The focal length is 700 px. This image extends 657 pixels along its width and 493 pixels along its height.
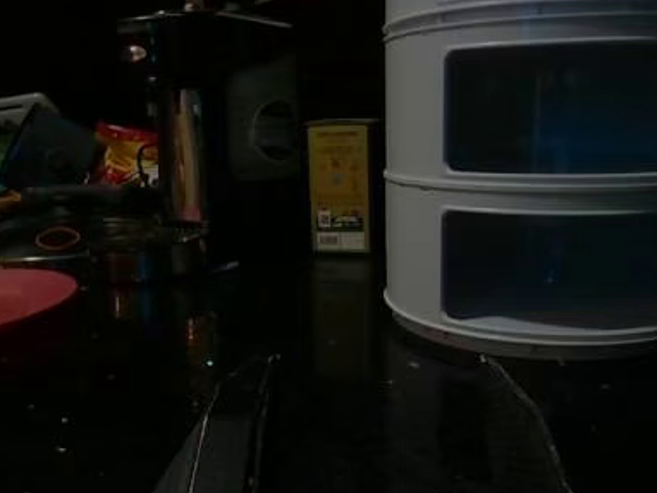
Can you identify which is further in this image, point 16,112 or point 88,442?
point 16,112

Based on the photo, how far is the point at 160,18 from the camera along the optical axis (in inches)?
26.20

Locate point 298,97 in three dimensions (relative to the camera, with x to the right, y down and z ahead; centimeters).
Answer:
(-3.2, -16.0, 75.5)

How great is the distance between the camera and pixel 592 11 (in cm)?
39.7

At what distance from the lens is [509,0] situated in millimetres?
409

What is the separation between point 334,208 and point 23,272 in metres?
0.320

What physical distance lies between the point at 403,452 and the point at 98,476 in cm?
14.0

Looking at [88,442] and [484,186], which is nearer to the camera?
[88,442]

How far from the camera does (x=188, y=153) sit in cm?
72.5

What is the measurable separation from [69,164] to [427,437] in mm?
842

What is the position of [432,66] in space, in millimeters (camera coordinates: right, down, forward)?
(65, -113, 444)

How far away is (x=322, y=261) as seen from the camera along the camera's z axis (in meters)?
0.733

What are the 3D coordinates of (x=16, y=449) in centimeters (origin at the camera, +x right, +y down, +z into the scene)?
(-15.4, 10.0, 33.9)

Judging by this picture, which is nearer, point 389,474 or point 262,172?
point 389,474

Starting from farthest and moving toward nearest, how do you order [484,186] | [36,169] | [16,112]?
[16,112], [36,169], [484,186]

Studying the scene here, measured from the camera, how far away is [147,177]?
40.01 inches

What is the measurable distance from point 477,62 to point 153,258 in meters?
0.378

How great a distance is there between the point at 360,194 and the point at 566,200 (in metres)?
0.352

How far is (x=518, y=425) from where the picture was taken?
93mm

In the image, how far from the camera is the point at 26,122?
103.5 centimetres

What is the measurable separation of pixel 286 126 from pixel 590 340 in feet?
1.370

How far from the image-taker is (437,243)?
0.460m

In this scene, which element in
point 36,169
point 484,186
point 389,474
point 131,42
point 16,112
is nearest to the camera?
point 389,474
